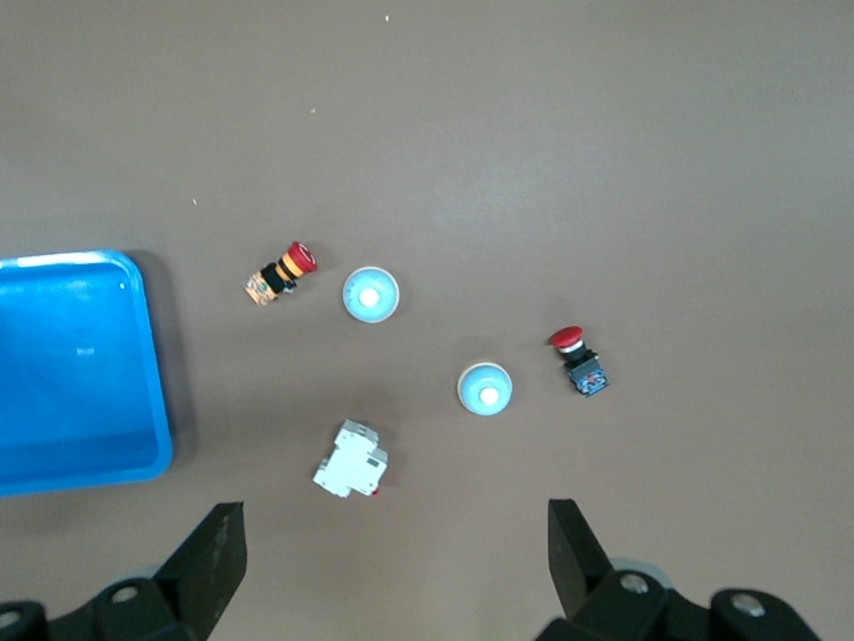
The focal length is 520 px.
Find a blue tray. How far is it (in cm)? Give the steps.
Position in the image: (84, 423)
Edges: (66, 254), (87, 485)
Apparent span = √((87 - 66)² + (485 - 254)²) = 232 px
Physical span ≈ 26.1 cm
Depth = focal length · physical span / apparent span = 520 · 26.1 / 232 = 58.5 cm
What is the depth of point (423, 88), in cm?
56.7
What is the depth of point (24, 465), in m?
0.60
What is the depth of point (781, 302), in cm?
61.6
